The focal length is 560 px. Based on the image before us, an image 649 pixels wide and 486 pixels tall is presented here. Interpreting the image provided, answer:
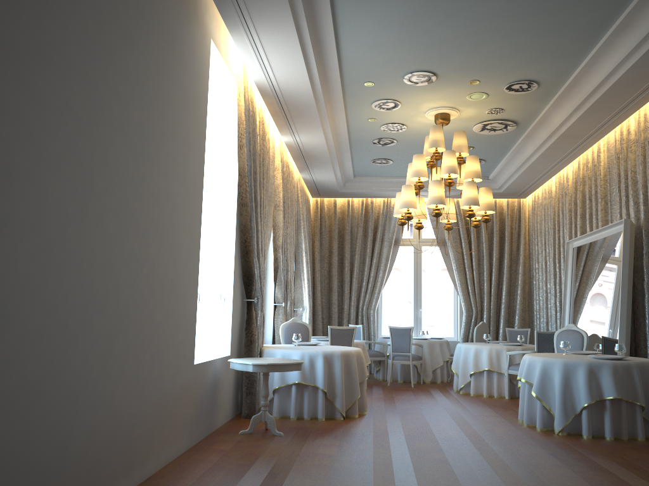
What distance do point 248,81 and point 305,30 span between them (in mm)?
1520

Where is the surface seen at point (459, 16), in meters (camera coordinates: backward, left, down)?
(-5.73, -1.37, -2.32)

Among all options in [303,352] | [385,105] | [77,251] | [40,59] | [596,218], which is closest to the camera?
[40,59]

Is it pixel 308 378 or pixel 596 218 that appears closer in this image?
pixel 308 378

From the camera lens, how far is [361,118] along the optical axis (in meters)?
8.71

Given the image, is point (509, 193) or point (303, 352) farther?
point (509, 193)

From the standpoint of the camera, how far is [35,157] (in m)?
2.80

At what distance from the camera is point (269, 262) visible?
9682mm

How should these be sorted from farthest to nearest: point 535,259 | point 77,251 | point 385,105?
point 535,259
point 385,105
point 77,251

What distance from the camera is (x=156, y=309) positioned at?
14.4 feet

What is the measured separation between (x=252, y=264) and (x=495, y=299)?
7.37m

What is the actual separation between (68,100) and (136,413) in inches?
87.7

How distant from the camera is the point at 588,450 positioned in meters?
5.50

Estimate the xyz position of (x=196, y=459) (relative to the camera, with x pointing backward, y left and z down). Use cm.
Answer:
(-485, 110, 187)

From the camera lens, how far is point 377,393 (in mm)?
9387

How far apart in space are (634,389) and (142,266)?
17.5 ft

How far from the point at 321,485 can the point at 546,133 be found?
6809mm

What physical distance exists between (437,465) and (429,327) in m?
14.9

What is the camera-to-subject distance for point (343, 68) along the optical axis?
6981 millimetres

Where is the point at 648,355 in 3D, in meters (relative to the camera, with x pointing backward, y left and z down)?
(-7.25, -4.17, 1.45)

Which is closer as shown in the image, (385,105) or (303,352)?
(303,352)

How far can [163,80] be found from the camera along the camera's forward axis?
14.7ft

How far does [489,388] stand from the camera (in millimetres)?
9290
